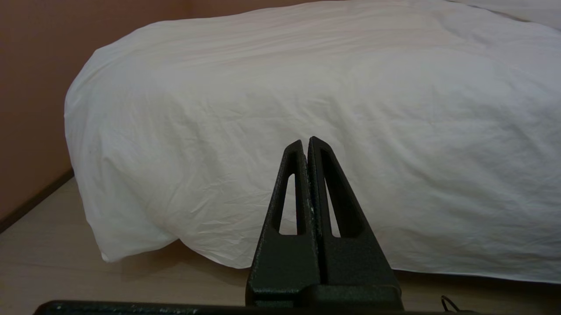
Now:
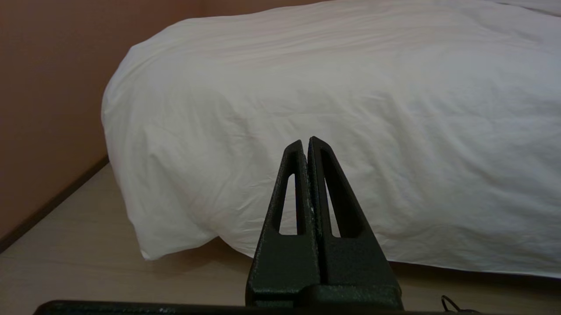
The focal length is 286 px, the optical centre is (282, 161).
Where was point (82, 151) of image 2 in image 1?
[60, 153]
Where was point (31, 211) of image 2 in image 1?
[4, 213]
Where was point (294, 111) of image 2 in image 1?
[243, 115]
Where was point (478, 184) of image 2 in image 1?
[421, 187]
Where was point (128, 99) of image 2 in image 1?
[86, 103]
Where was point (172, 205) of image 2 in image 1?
[129, 208]
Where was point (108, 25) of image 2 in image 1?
[87, 27]
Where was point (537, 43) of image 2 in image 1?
[485, 47]
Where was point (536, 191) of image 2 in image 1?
[476, 193]
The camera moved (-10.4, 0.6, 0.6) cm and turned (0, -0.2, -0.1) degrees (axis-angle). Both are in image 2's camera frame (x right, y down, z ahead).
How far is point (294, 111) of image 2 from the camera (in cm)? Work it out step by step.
In image 1: (243, 115)
Lens distortion: small
Without the rotation = (243, 115) rotated by (0, 0.2, 0.1) degrees = (244, 115)
Parallax in x = 244 − 294 = -50 px
Pixels from centre = 244 − 282 = -38 px
Depth = (focal length × move right − pixels from centre × move ahead) ÷ parallax = (286 × (-10.4) − (-38) × 0.6) ÷ (-50) = (-2974.4 − (-22.8)) ÷ (-50) = -2951.6 ÷ (-50) = 59.0 cm
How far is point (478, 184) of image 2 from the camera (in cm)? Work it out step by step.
In image 1: (421, 187)
Lens distortion: small
Without the rotation = (421, 187) rotated by (0, 0.2, 0.1) degrees = (422, 187)
Parallax in x = 422 − 478 = -56 px
Pixels from centre = 422 − 282 = 140 px
Depth = (focal length × move right − pixels from centre × move ahead) ÷ parallax = (286 × (-10.4) − 140 × 0.6) ÷ (-56) = (-2974.4 − 84) ÷ (-56) = -3058.4 ÷ (-56) = 54.6 cm
